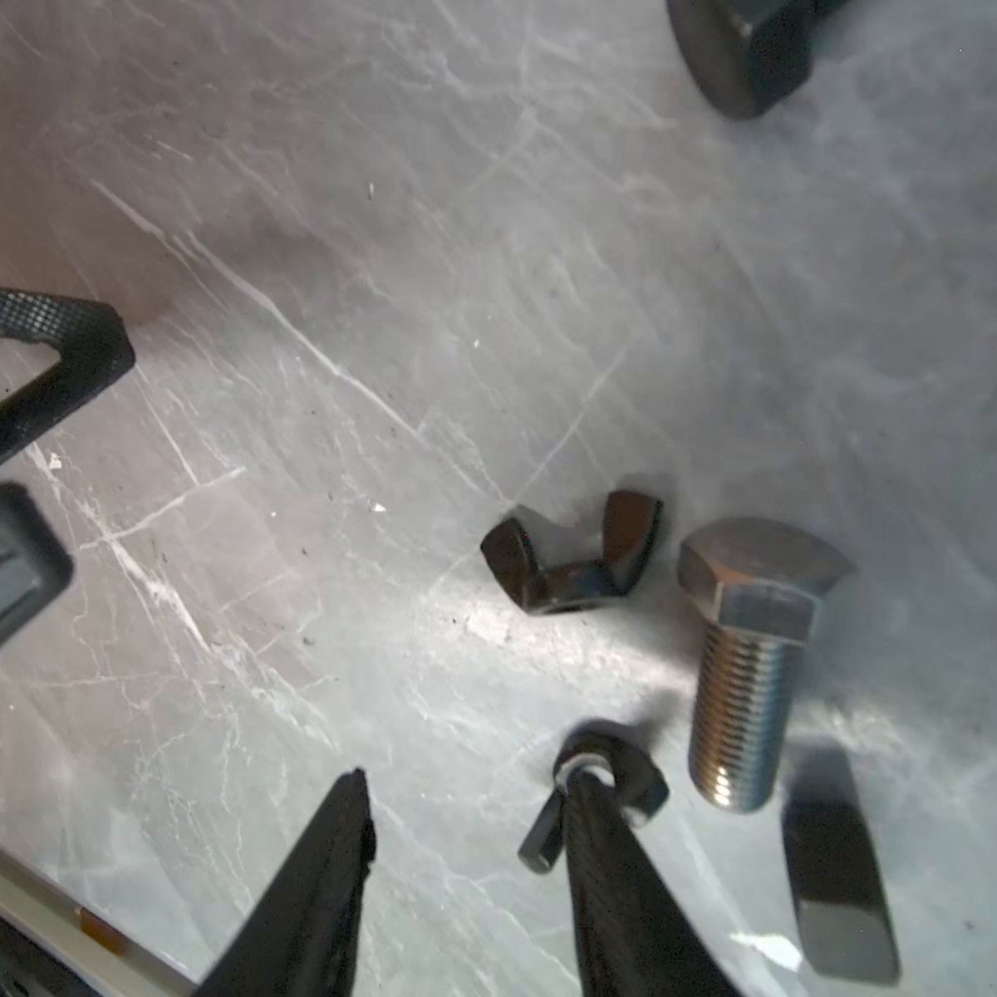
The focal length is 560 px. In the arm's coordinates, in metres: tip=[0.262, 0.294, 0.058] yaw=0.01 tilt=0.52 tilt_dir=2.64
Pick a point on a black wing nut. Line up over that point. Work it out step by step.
Black wing nut: pixel (645, 782)
Going straight down, the gripper lands at: (543, 673)
Error right in the image: about 0.026 m
Error up in the image: about -0.012 m
Image right, in the arm's axes = (cos(yaw), sin(yaw)) = (cos(0.01), sin(0.01)) = (1.000, 0.010)
Image up, in the arm's axes = (-sin(yaw), cos(yaw)) = (-0.010, 1.000)
Move = error right * image right + error up * image up = 0.026 * (1.000, 0.010) + (-0.012) * (-0.010, 1.000) = (0.026, -0.012) m
Target = tip + move = (0.262, 0.294) + (0.026, -0.012) = (0.288, 0.282) m
Distance to move = sqrt(0.026^2 + (-0.012)^2) = 0.029 m
Lined up before the move (within 0.02 m)? 0.029 >= 0.02, so no
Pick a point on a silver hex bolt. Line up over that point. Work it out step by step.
Silver hex bolt: pixel (746, 664)
Going straight down, the gripper lands at: (543, 673)
Error right in the image: about 0.041 m
Error up in the image: about 0.022 m
Image right, in the arm's axes = (cos(yaw), sin(yaw)) = (cos(0.01), sin(0.01)) = (1.000, 0.010)
Image up, in the arm's axes = (-sin(yaw), cos(yaw)) = (-0.010, 1.000)
Move = error right * image right + error up * image up = 0.041 * (1.000, 0.010) + 0.022 * (-0.010, 1.000) = (0.041, 0.022) m
Target = tip + move = (0.262, 0.294) + (0.041, 0.022) = (0.303, 0.316) m
Distance to move = sqrt(0.041^2 + 0.022^2) = 0.047 m
Lined up before the move (within 0.02 m)? 0.047 >= 0.02, so no
